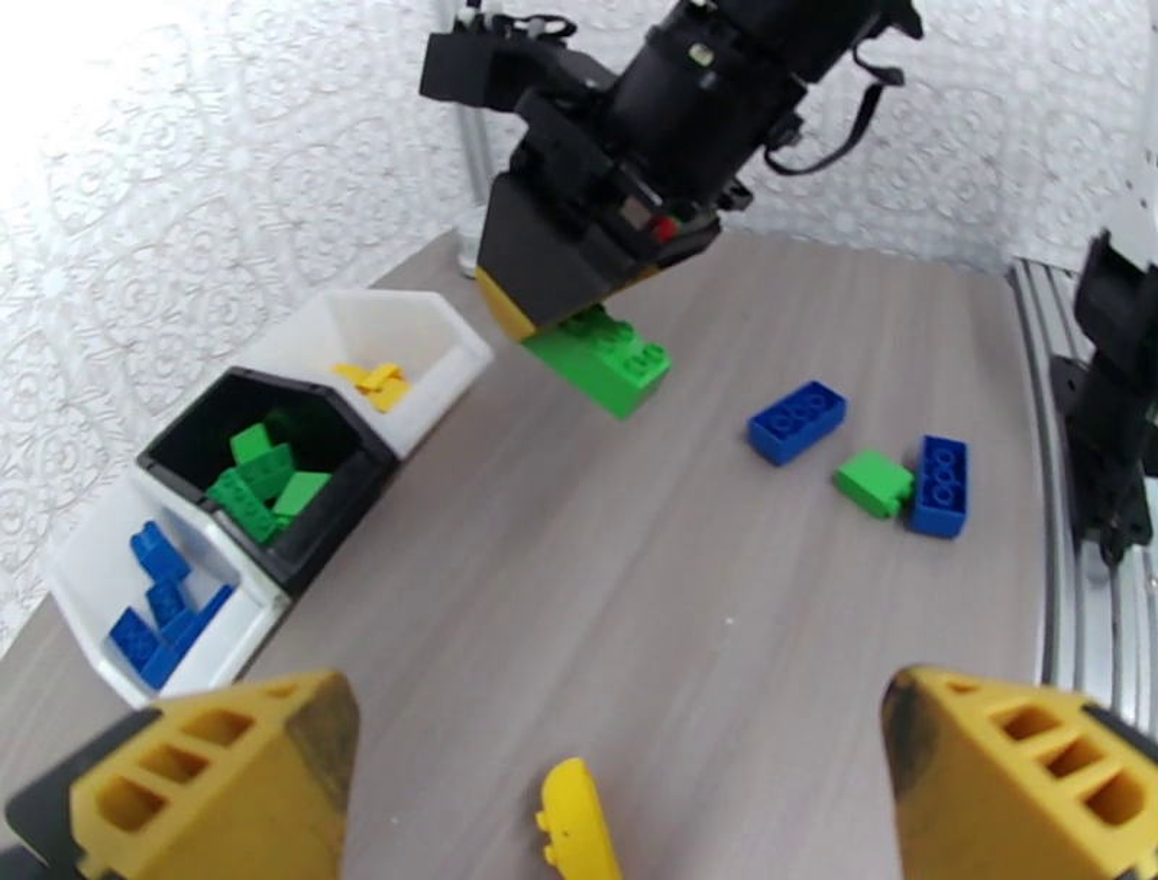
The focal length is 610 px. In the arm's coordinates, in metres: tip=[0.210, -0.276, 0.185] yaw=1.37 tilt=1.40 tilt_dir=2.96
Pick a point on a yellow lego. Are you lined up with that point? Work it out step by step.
Yellow lego: pixel (581, 850)
Going straight down, the gripper lands at: (669, 868)
Offset right in the image ≈ -0.033 m
Offset up in the image ≈ 0.005 m
Image right, in the arm's axes = (cos(yaw), sin(yaw)) = (cos(1.37), sin(1.37)) = (0.199, 0.980)
Image up, in the arm's axes = (-sin(yaw), cos(yaw)) = (-0.980, 0.199)
Move = offset right × image right + offset up × image up = -0.033 × (0.199, 0.980) + 0.005 × (-0.980, 0.199) = (-0.011, -0.031) m
Target = tip + move = (0.210, -0.276) + (-0.011, -0.031) = (0.199, -0.307) m
Distance to move = √((-0.011)² + (-0.031)²) = 0.033 m
Lined up (within 0.02 m)? 0.033 ≥ 0.02, so no
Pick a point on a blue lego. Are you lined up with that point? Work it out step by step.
Blue lego: pixel (809, 414)
Going straight down, the gripper lands at: (669, 868)
Offset right in the image ≈ 0.111 m
Offset up in the image ≈ 0.258 m
Image right, in the arm's axes = (cos(yaw), sin(yaw)) = (cos(1.37), sin(1.37)) = (0.199, 0.980)
Image up, in the arm's axes = (-sin(yaw), cos(yaw)) = (-0.980, 0.199)
Move = offset right × image right + offset up × image up = 0.111 × (0.199, 0.980) + 0.258 × (-0.980, 0.199) = (-0.231, 0.160) m
Target = tip + move = (0.210, -0.276) + (-0.231, 0.160) = (-0.021, -0.116) m
Distance to move = √((-0.231)² + 0.160²) = 0.281 m
Lined up (within 0.02 m)? 0.281 ≥ 0.02, so no
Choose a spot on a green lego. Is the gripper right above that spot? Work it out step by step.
Green lego: pixel (592, 349)
Going straight down, the gripper lands at: (669, 868)
Offset right in the image ≈ -0.011 m
Offset up in the image ≈ 0.164 m
Image right, in the arm's axes = (cos(yaw), sin(yaw)) = (cos(1.37), sin(1.37)) = (0.199, 0.980)
Image up, in the arm's axes = (-sin(yaw), cos(yaw)) = (-0.980, 0.199)
Move = offset right × image right + offset up × image up = -0.011 × (0.199, 0.980) + 0.164 × (-0.980, 0.199) = (-0.163, 0.022) m
Target = tip + move = (0.210, -0.276) + (-0.163, 0.022) = (0.047, -0.254) m
Distance to move = √((-0.163)² + 0.022²) = 0.164 m
Lined up (within 0.02 m)? 0.164 ≥ 0.02, so no
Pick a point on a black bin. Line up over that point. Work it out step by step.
Black bin: pixel (307, 417)
Going straight down, the gripper lands at: (669, 868)
Offset right in the image ≈ -0.227 m
Offset up in the image ≈ 0.265 m
Image right, in the arm's axes = (cos(yaw), sin(yaw)) = (cos(1.37), sin(1.37)) = (0.199, 0.980)
Image up, in the arm's axes = (-sin(yaw), cos(yaw)) = (-0.980, 0.199)
Move = offset right × image right + offset up × image up = -0.227 × (0.199, 0.980) + 0.265 × (-0.980, 0.199) = (-0.305, -0.170) m
Target = tip + move = (0.210, -0.276) + (-0.305, -0.170) = (-0.095, -0.446) m
Distance to move = √((-0.305)² + (-0.170)²) = 0.349 m
Lined up already (within 0.02 m)? 0.349 ≥ 0.02, so no
